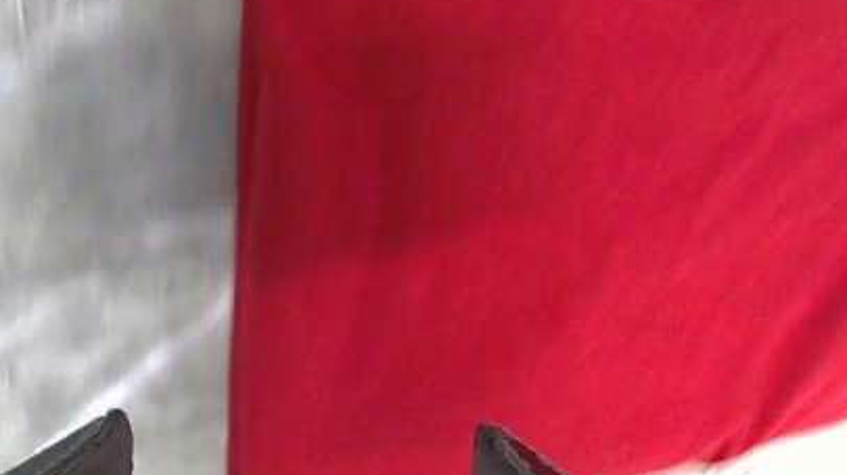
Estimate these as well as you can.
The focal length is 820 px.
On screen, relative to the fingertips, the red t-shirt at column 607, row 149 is higher.
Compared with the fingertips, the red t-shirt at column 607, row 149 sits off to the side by 7 cm right.
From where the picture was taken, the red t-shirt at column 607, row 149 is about 20 cm away.
